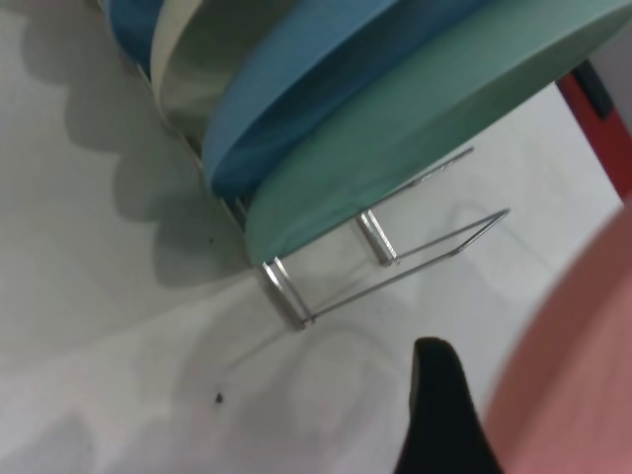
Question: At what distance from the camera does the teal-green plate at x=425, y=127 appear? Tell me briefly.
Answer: Somewhere near 178 millimetres.

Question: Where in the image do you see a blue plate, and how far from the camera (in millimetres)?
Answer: x=295, y=89, 197 millimetres

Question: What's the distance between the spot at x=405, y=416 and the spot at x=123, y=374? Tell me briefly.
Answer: Around 198 millimetres, point to point.

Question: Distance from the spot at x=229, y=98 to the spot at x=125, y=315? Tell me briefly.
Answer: approx 115 millimetres

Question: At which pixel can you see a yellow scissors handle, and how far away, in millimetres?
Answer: I'd need a view that shows the yellow scissors handle, and this one doesn't.

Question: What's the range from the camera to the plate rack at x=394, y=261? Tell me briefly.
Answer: About 384 millimetres.

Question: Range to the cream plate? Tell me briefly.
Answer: Around 227 millimetres.

